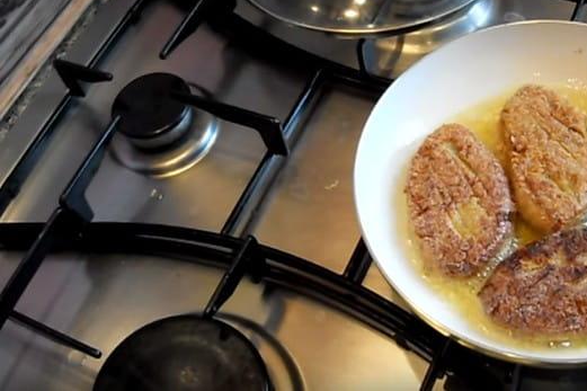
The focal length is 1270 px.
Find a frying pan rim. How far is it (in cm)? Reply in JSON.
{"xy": [569, 361], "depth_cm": 74.4}
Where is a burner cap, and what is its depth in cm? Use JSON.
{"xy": [150, 106], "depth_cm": 89.2}
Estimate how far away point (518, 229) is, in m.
0.825
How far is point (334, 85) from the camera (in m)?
0.913
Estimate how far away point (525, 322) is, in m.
0.760
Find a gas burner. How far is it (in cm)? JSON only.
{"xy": [160, 126], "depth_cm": 88.0}
